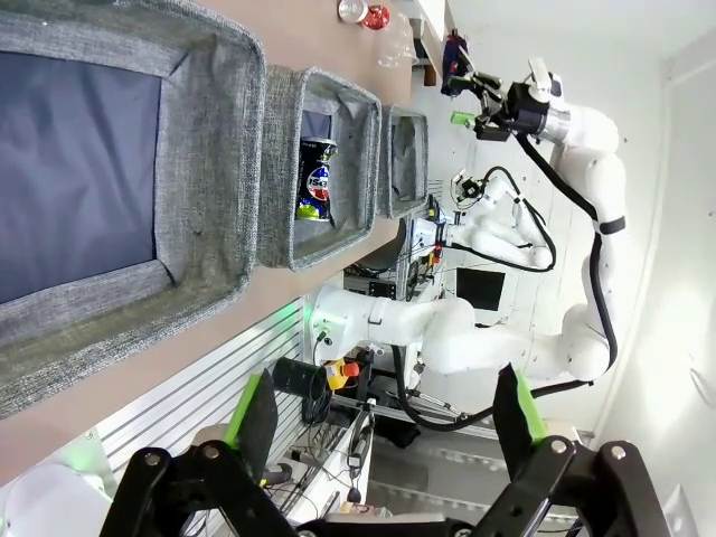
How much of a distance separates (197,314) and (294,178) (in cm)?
17.0

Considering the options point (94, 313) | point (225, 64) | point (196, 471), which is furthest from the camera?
point (225, 64)

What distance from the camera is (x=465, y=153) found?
3.362m

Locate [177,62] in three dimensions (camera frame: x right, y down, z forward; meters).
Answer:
(-0.159, -0.182, 0.290)

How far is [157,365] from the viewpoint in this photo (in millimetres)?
348

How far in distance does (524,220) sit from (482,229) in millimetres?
282

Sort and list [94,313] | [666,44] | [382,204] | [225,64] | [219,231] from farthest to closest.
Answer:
1. [666,44]
2. [382,204]
3. [219,231]
4. [225,64]
5. [94,313]

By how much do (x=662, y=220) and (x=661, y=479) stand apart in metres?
2.096

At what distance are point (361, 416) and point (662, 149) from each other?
131.84 inches

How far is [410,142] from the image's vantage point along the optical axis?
0.930m

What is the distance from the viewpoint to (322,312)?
38.90 inches

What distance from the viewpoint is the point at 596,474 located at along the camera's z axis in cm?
8.3

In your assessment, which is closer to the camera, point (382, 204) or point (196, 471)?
point (196, 471)

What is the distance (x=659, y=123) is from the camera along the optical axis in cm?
265.5

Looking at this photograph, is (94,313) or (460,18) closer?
(94,313)

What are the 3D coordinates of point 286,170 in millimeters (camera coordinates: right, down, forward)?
(-74, -102, 386)

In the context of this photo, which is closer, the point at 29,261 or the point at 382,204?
the point at 29,261

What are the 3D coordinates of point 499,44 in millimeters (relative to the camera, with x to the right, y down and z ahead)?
(1202, -2013, 3017)

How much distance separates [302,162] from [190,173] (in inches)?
7.90

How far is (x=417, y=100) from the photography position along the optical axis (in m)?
3.390

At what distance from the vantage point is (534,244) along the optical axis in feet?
6.509

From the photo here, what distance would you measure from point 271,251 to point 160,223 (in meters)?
0.126

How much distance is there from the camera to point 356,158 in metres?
0.640
